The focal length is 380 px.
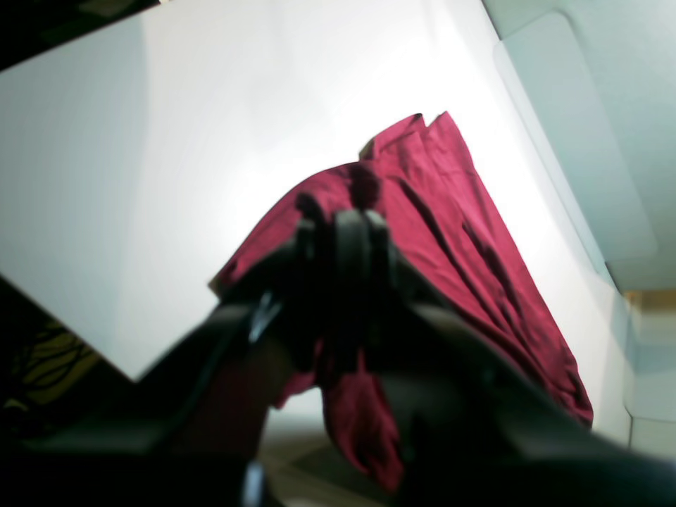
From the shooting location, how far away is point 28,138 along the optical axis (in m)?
0.247

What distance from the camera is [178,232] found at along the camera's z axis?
0.298m

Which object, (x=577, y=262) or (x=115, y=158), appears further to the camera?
(x=577, y=262)

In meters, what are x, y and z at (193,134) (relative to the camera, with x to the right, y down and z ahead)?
(-0.121, -0.099, 0.318)

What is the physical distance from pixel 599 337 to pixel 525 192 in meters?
0.389

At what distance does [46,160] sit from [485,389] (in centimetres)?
30.1

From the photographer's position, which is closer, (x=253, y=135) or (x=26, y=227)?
(x=26, y=227)

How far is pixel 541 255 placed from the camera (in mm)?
688

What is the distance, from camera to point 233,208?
33.0 cm

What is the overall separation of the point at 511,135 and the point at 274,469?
2.126 ft

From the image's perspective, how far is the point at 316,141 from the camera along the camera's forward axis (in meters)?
0.401

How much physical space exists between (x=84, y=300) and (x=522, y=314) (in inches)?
22.95

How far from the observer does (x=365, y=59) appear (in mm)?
467

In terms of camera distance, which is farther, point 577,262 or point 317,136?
point 577,262

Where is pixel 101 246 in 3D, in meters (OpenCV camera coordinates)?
(-0.164, -0.005, 0.263)

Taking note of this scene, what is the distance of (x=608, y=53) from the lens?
631 mm

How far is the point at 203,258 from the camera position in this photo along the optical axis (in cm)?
30.8

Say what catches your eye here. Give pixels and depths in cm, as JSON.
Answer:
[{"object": "t-shirt", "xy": [482, 267], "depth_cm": 54.9}]
